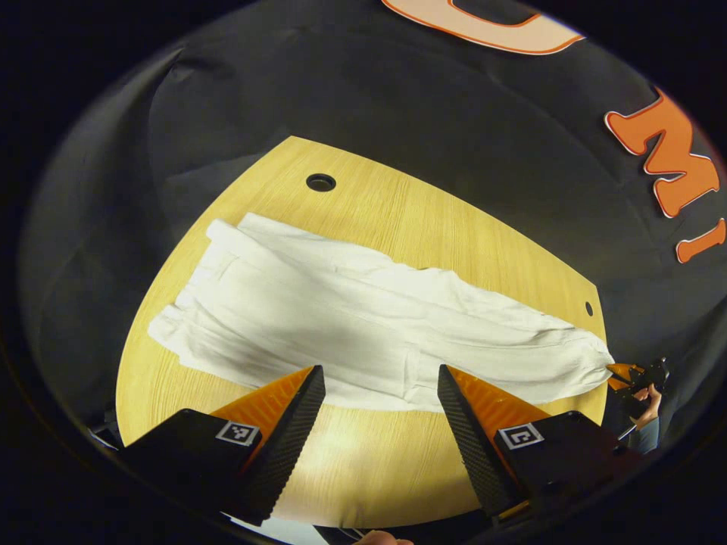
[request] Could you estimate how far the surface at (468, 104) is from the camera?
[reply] About 28.4 centimetres
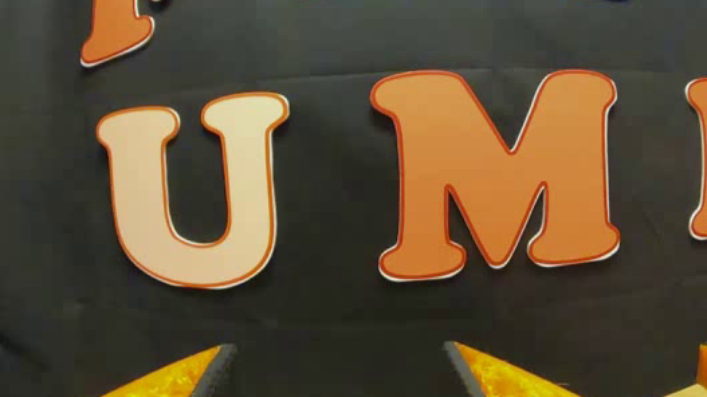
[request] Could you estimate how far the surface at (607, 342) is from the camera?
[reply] About 49.8 centimetres
